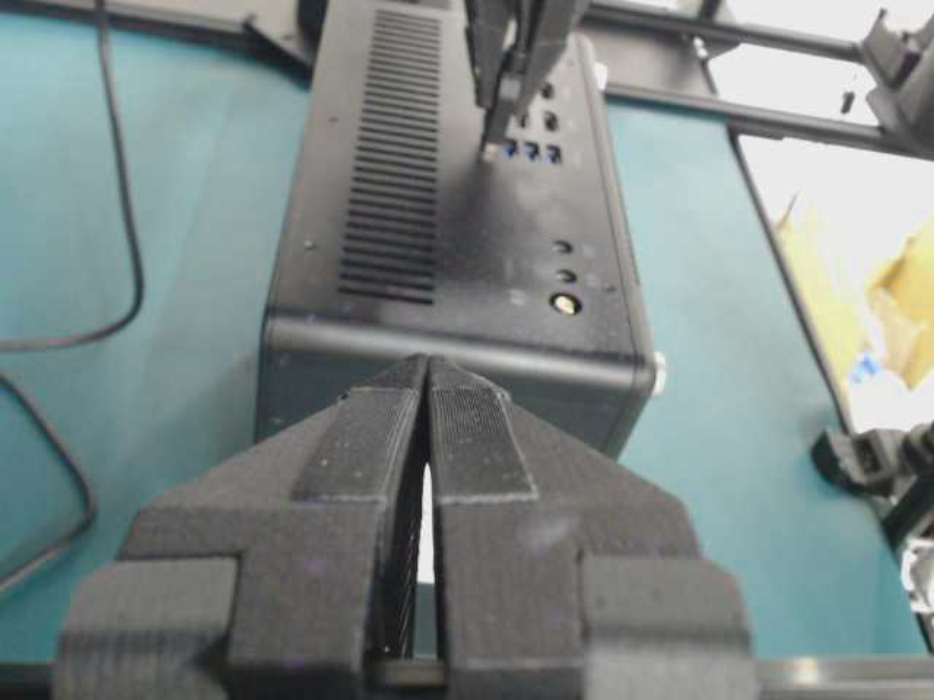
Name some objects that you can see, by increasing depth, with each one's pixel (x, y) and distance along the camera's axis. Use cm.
1. black computer case: [517, 269], 29.8 cm
2. black cable: [60, 544], 40.4 cm

